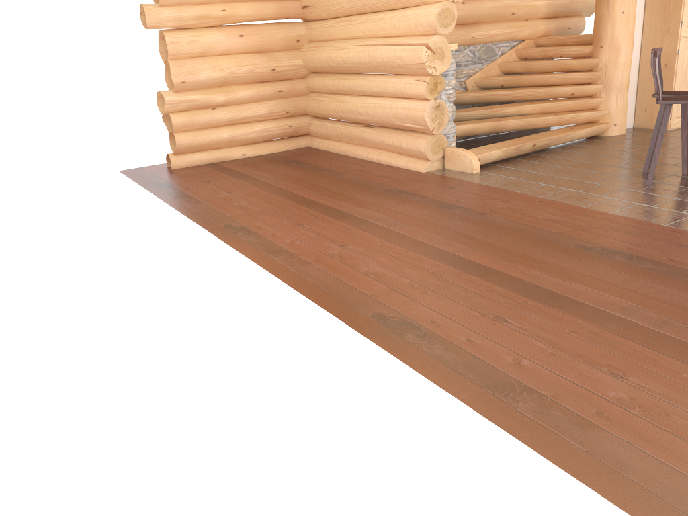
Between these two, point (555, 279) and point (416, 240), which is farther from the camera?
point (416, 240)

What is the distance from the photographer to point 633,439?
2516mm

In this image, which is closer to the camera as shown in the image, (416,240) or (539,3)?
(416,240)

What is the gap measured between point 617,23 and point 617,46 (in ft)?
1.02

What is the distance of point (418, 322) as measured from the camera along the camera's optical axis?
3.67m

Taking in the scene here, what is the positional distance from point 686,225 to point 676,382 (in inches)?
102

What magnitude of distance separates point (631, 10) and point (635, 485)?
8130 mm

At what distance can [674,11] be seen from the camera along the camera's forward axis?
28.0 feet

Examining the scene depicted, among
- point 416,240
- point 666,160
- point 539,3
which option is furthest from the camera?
point 539,3

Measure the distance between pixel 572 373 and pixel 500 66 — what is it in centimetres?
739

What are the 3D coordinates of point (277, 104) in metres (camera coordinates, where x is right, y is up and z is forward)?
(-1.06, 2.46, 9.56)

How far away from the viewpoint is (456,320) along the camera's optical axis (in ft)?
12.0

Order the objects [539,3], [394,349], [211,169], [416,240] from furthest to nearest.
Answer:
[539,3] → [211,169] → [416,240] → [394,349]

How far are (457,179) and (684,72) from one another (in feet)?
14.9

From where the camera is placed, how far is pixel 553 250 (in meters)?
4.65

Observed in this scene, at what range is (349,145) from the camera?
29.6ft

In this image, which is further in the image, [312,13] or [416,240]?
[312,13]

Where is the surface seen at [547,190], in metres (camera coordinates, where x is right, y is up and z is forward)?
(2.16, 0.72, 6.32)

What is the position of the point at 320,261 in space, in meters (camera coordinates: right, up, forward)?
(-0.19, -0.02, 4.82)

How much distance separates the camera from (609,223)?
17.0ft

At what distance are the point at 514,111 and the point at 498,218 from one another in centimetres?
370

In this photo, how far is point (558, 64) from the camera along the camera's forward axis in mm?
8975

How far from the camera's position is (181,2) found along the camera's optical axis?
8.40m
